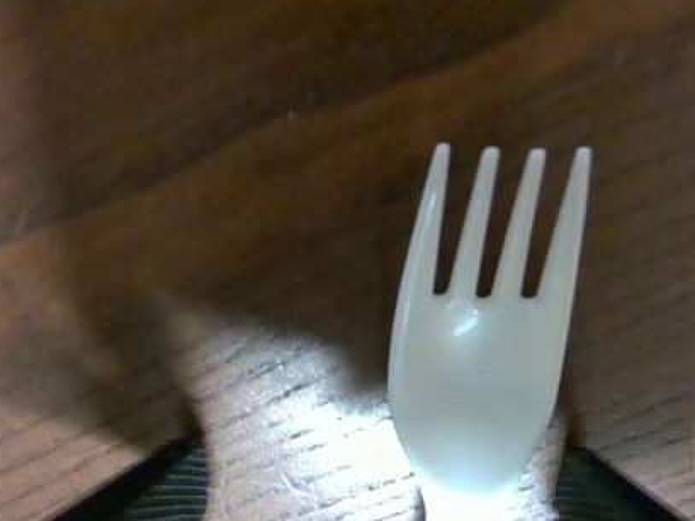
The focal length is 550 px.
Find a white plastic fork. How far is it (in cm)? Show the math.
Location: (478, 347)
Opposite edges: (392, 353), (558, 379)
Size in the image = sqrt((558 - 392)**2 + (379 - 353)**2) = 168 px
Physical size ~ 2.6 cm
Depth = focal length * physical size / size in the image = 550 * 2.6 / 168 = 8.5 cm
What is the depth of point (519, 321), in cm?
8.1
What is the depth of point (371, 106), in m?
0.073
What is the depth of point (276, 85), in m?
0.072
